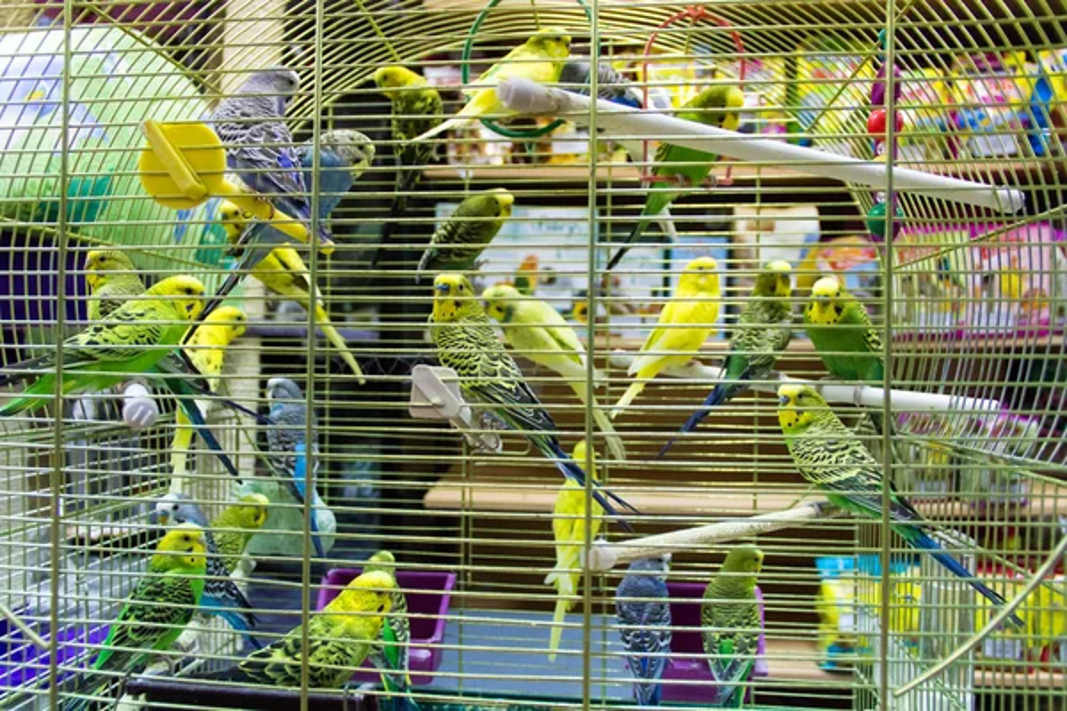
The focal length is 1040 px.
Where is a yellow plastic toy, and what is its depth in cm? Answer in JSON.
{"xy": [200, 175], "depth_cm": 58.5}
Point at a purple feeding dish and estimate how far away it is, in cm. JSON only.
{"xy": [418, 607], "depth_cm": 94.2}
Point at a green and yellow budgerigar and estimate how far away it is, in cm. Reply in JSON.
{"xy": [495, 375], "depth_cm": 66.3}
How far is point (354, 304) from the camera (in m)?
1.050
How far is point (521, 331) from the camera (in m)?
0.780
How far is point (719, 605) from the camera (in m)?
0.726
